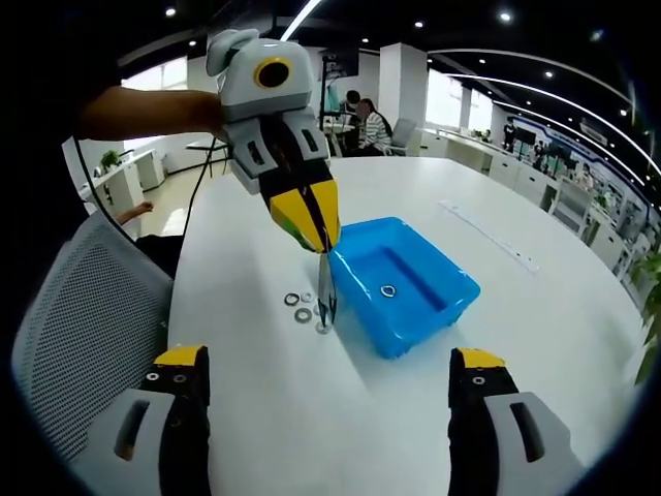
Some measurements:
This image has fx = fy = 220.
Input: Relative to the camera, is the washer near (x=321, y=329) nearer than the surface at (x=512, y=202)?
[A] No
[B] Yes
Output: B
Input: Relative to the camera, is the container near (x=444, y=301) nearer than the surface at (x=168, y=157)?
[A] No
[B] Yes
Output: B
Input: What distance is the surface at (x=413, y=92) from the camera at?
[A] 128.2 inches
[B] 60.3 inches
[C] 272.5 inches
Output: A
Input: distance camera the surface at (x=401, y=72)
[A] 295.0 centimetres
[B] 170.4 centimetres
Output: A
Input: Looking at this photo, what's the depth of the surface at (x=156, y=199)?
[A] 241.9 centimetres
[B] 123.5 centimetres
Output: A
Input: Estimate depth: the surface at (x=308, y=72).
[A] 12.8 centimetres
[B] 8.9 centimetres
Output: A
